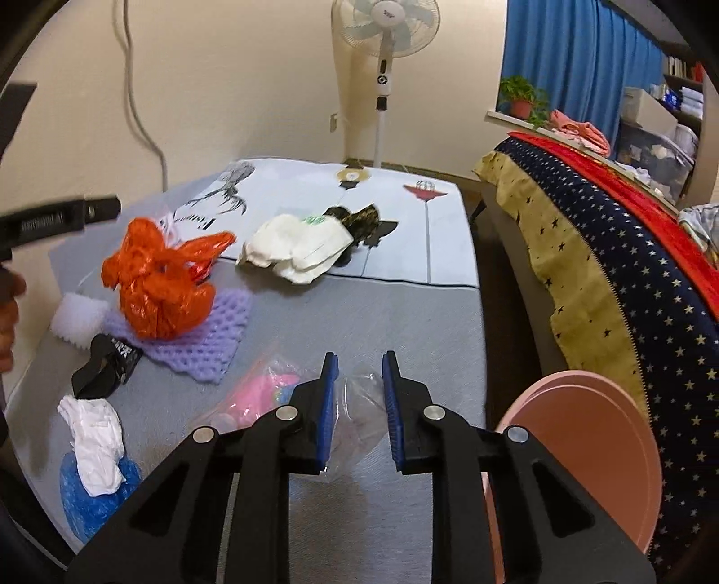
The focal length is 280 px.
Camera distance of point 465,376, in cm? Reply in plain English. From the viewpoint of this photo, point 465,376 is 19.1 cm away.
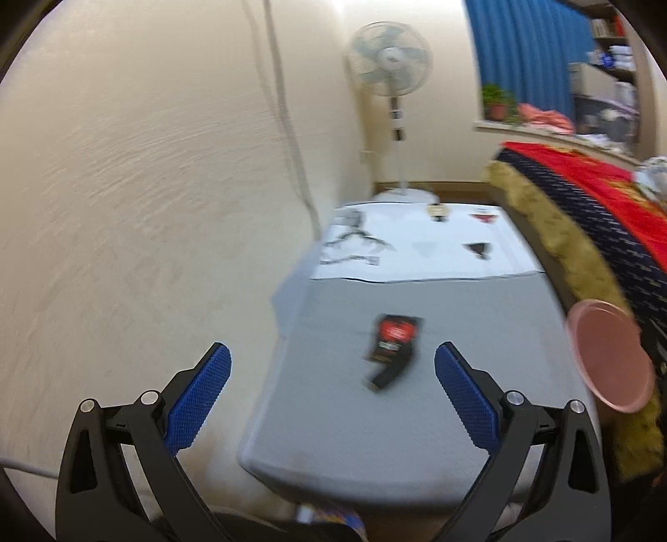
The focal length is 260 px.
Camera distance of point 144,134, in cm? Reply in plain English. From the viewpoint of this photo, point 144,134 is 14.2 cm away.
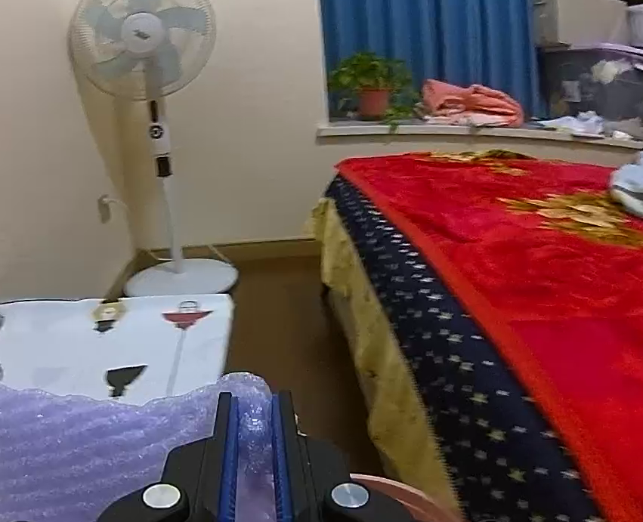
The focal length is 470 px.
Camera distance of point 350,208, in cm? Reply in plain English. From the viewpoint of this photo, point 350,208 is 93.6 cm away.
